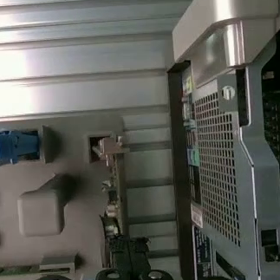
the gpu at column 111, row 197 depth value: 0.30 meters
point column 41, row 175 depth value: 0.35 meters
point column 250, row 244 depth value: 0.22 meters
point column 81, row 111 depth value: 0.36 meters
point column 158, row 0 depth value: 0.37 meters
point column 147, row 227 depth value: 0.37 meters
